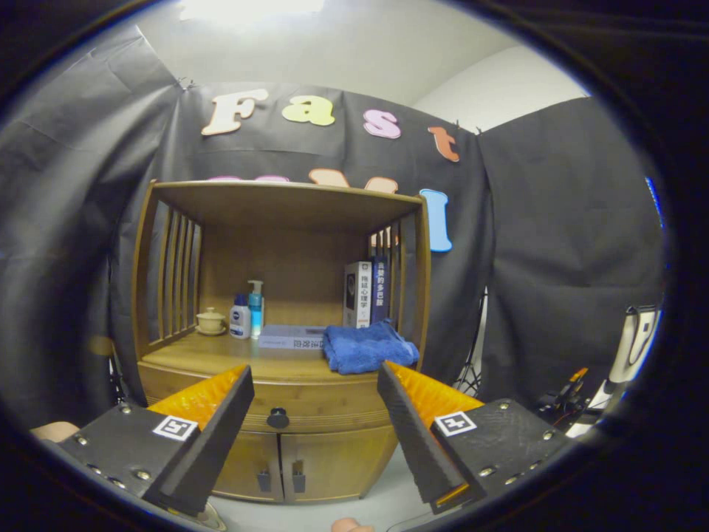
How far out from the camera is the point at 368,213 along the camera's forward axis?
1.838 ft

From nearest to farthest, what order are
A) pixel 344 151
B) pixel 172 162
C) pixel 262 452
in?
pixel 262 452 < pixel 172 162 < pixel 344 151

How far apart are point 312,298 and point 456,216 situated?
76.6cm

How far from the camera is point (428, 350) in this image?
0.960 m

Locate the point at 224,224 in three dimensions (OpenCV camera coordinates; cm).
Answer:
(-38.1, -14.8, 63.3)

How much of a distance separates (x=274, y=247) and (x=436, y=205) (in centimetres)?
69.4

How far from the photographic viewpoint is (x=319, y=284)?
738 millimetres

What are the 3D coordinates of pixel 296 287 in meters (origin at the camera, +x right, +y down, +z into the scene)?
(-0.175, 0.073, 0.718)

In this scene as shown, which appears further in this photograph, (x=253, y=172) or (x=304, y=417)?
(x=253, y=172)

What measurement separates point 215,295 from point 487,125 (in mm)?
1849

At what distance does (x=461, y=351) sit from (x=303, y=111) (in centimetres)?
153.7

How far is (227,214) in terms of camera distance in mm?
545

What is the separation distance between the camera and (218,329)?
0.563 m

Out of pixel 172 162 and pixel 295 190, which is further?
pixel 172 162

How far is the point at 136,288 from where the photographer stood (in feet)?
0.945

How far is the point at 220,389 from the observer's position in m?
0.093

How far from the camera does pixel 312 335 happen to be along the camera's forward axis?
568 mm

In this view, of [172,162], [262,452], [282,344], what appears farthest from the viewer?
[172,162]

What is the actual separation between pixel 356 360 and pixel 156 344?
0.416 m

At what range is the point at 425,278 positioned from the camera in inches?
17.19

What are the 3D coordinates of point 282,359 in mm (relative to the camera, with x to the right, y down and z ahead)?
(-145, 223, 451)

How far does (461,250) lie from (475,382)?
0.818 m
